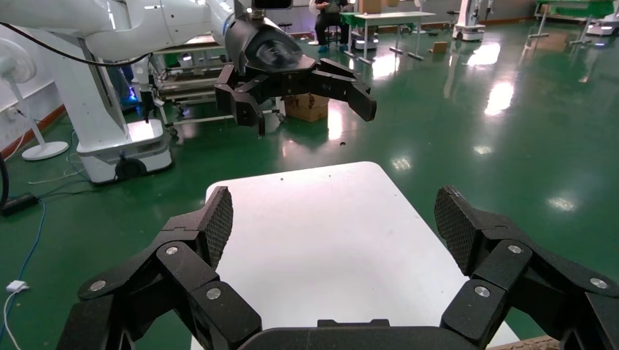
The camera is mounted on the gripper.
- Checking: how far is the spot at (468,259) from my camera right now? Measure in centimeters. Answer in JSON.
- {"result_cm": 11.9}
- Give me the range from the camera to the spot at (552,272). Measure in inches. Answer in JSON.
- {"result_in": 3.6}
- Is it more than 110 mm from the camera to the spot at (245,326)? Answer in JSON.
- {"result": false}
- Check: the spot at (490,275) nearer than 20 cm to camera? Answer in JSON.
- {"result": true}
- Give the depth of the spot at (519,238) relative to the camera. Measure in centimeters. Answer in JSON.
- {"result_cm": 10.6}
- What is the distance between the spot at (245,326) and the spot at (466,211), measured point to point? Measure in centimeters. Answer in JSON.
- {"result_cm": 9.2}
